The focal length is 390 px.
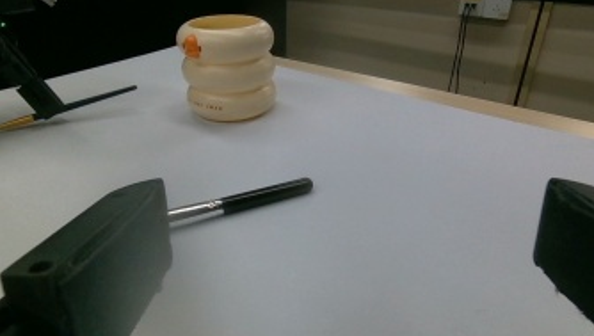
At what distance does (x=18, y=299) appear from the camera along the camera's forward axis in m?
0.057

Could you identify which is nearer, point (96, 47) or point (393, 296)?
point (393, 296)

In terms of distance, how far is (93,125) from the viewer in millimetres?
435

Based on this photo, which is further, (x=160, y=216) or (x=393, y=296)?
(x=393, y=296)

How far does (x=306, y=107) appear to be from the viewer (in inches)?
18.19

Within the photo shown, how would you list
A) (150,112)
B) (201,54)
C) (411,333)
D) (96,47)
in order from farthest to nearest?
1. (96,47)
2. (150,112)
3. (201,54)
4. (411,333)

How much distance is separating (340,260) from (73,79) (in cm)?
51.7

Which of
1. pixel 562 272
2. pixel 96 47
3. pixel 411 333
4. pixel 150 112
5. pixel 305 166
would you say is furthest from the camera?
pixel 96 47

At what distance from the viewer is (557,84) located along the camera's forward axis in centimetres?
128.8

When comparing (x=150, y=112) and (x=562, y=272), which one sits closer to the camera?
(x=562, y=272)

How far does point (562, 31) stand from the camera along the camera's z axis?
3.990ft

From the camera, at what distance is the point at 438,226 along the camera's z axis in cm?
27.1

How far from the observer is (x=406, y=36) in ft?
4.919

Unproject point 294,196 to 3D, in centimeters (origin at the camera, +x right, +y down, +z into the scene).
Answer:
(-0.2, 2.3, 30.8)

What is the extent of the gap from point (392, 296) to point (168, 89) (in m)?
0.421

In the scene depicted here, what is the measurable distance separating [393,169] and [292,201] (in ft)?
0.325

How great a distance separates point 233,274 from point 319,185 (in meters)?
0.111

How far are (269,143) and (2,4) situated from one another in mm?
283

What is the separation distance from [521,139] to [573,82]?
3.827ft

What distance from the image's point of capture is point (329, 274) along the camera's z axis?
0.776 ft

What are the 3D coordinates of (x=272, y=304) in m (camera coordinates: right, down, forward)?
(-0.013, 0.078, 0.220)

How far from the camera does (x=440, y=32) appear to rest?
1.422m

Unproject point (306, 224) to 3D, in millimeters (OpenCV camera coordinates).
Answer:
(7, 41, 278)
